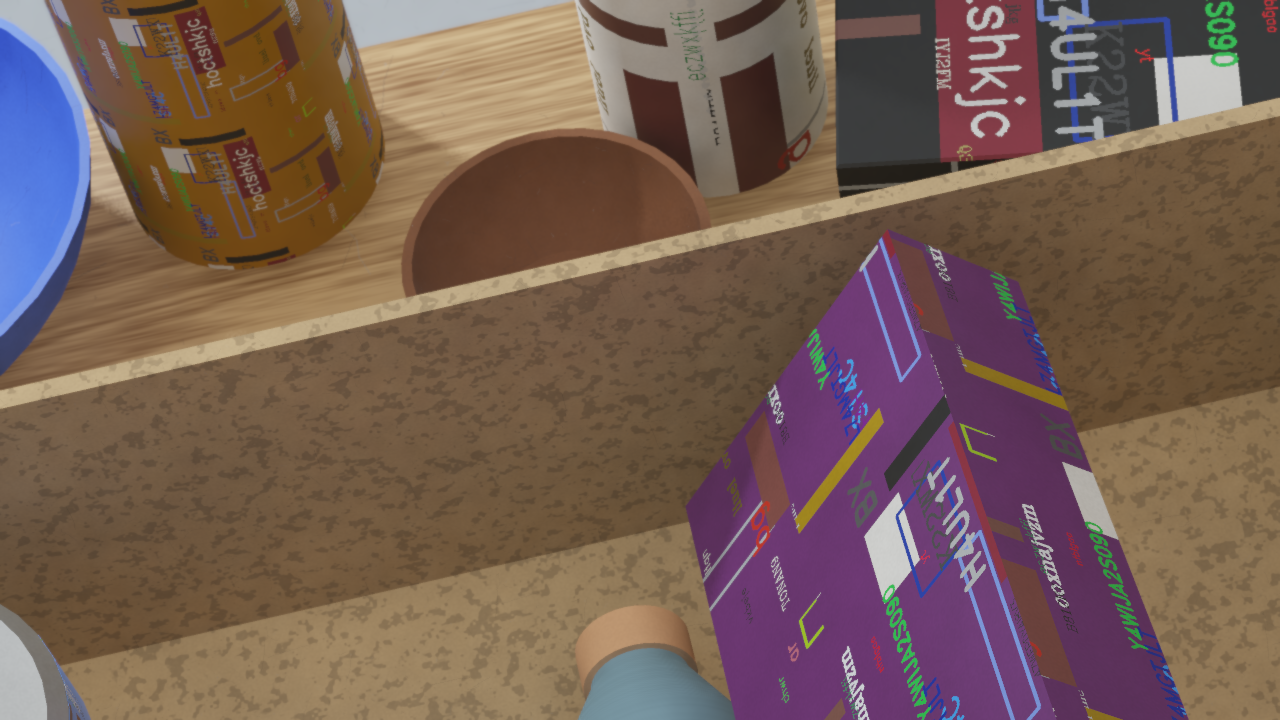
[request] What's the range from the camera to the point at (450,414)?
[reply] The distance between the camera and the point at (450,414) comes out to 31.7 inches.
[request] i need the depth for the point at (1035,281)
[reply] The distance between the camera and the point at (1035,281) comes out to 31.7 inches.
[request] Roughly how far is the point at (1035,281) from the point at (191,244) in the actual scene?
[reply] The 3D distance between the point at (1035,281) and the point at (191,244) comes to 10.3 inches.
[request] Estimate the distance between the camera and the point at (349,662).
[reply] The estimated depth of the point at (349,662) from the camera is 33.6 inches.
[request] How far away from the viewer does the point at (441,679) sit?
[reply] From the viewpoint of this photo, the point at (441,679) is 33.3 inches away.
